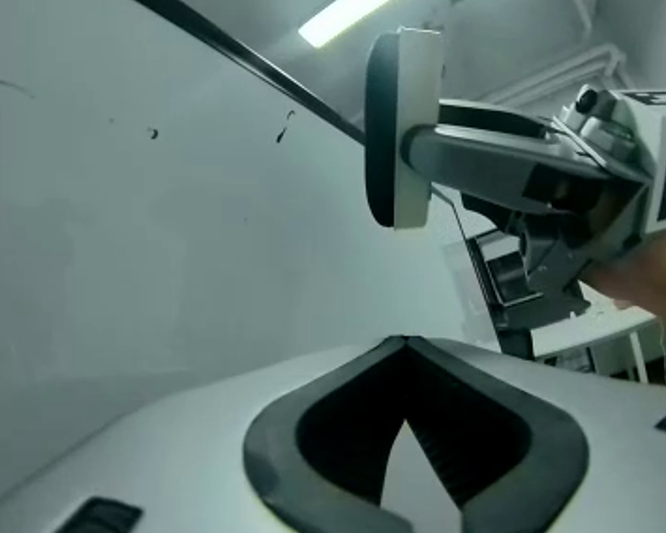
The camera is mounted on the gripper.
Depth order question: does the spot at pixel [351, 179] come after the eraser at [402, 130] going away from the camera? (yes/no)
=> Yes.
depth of the spot at pixel [453, 122]
(in cm)
=> 16.0
How much further from the lens than the spot at pixel [177, 117] is the spot at pixel [269, 77]? (in cm)
=> 6.7
So how far away from us is the spot at pixel [621, 271] in this picture? (in cm)
=> 12.8
How far away does the spot at pixel [518, 74] sit from the point where this was shot? (in cm)
=> 200.4
Does the spot at pixel [548, 107] lie beyond 400 centimetres of the camera? (yes/no)
=> No.
